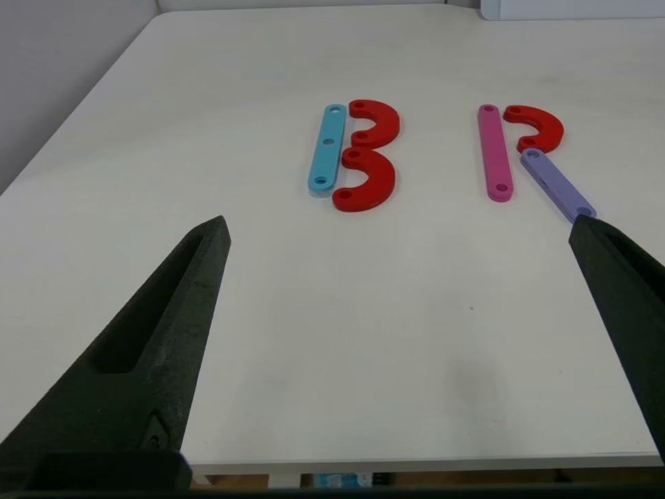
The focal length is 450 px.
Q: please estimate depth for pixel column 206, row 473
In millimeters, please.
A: 213 mm
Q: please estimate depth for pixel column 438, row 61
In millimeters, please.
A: 482 mm
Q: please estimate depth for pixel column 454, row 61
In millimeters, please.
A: 479 mm
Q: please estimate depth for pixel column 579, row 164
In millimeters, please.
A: 337 mm
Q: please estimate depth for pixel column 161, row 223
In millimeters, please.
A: 334 mm
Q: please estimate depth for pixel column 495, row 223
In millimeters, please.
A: 302 mm
